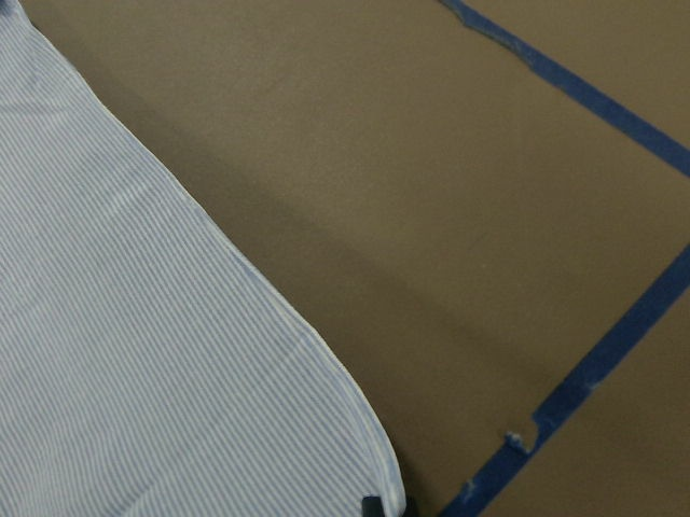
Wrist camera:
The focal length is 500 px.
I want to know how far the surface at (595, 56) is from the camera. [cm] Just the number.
22.3
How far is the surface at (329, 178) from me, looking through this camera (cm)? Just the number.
23.2
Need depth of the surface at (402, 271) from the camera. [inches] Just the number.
8.4
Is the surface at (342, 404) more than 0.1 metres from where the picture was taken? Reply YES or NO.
YES.
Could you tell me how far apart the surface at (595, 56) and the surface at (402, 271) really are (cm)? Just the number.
13.1
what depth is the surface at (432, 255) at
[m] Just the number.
0.212
